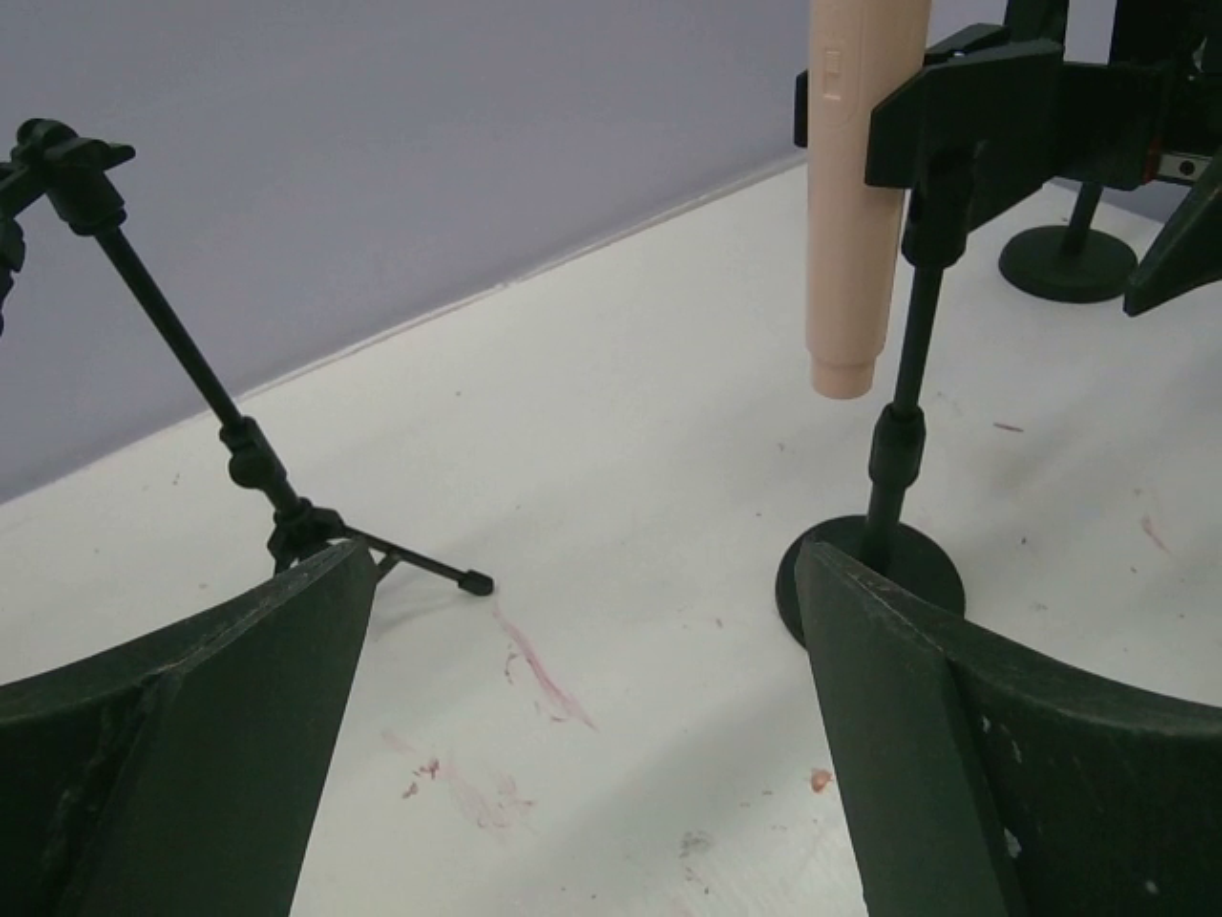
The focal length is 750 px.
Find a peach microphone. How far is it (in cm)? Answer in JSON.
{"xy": [854, 211], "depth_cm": 24.8}
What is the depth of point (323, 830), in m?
0.40
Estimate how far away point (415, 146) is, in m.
0.66
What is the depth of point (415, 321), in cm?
73.4
